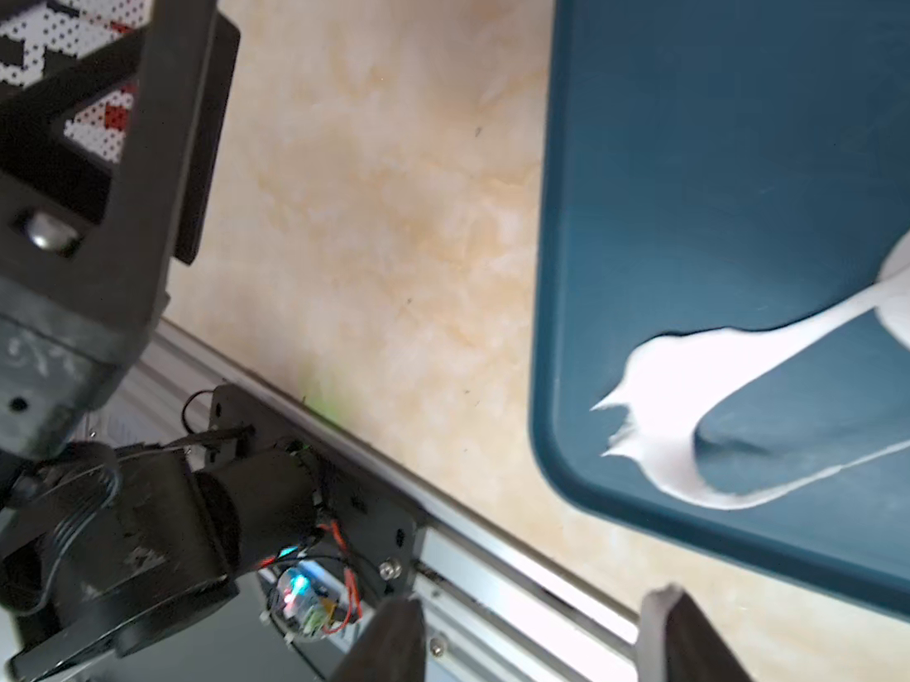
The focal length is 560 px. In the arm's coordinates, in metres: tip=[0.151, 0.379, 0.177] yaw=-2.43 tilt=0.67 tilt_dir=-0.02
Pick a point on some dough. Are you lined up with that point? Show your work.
Dough: pixel (674, 385)
Spot straight below the gripper: (725, 440)
Offset right in the picture ≈ -0.021 m
Offset up in the picture ≈ 0.020 m
Picture right, in the arm's axes = (cos(yaw), sin(yaw)) = (cos(-2.43), sin(-2.43)) = (-0.757, -0.653)
Picture up, in the arm's axes = (-sin(yaw), cos(yaw)) = (0.653, -0.757)
Move = offset right × picture right + offset up × picture up = -0.021 × (-0.757, -0.653) + 0.020 × (0.653, -0.757) = (0.029, -0.001) m
New position = tip + move = (0.151, 0.379) + (0.029, -0.001) = (0.180, 0.378) m
Length of the move = √(0.029² + (-0.001)²) = 0.029 m
Lined up (within 0.02 m)? 0.029 ≥ 0.02, so no
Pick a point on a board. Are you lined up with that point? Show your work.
Board: pixel (846, 7)
Spot straight below the gripper: (725, 440)
Offset right in the picture ≈ 0.040 m
Offset up in the picture ≈ 0.155 m
Picture right, in the arm's axes = (cos(yaw), sin(yaw)) = (cos(-2.43), sin(-2.43)) = (-0.757, -0.653)
Picture up, in the arm's axes = (-sin(yaw), cos(yaw)) = (0.653, -0.757)
Move = offset right × picture right + offset up × picture up = 0.040 × (-0.757, -0.653) + 0.155 × (0.653, -0.757) = (0.071, -0.143) m
New position = tip + move = (0.151, 0.379) + (0.071, -0.143) = (0.222, 0.236) m
Length of the move = √(0.071² + (-0.143)²) = 0.160 m
Lined up (within 0.02 m)? 0.160 ≥ 0.02, so no
